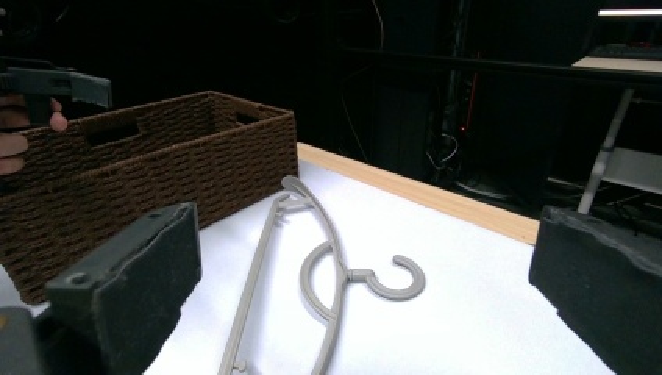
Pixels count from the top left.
Work out how much farther the spot at 636,107 lies from the camera than the spot at 480,66 does. [meters] 0.51 m
Roughly how much farther back than the spot at 434,211 is the spot at 542,58? [meters] 0.84 m
Which of these is closer to the viewer: the spot at 200,333 or the spot at 464,117? the spot at 200,333
